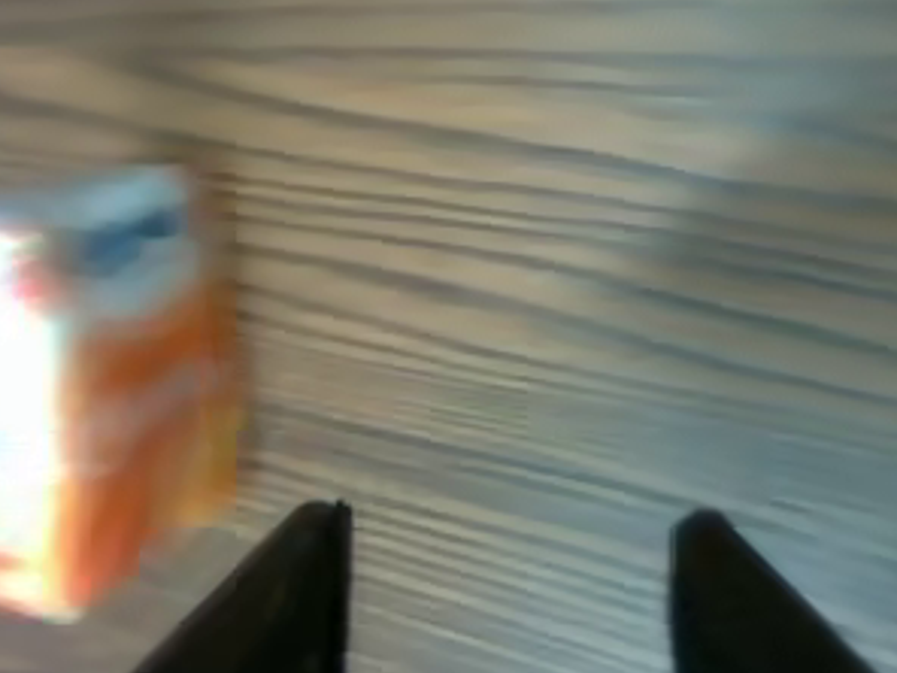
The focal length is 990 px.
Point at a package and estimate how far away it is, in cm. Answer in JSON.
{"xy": [74, 304], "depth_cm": 17.2}
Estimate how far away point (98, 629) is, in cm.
24.8
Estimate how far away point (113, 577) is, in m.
0.19
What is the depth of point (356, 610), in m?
0.22
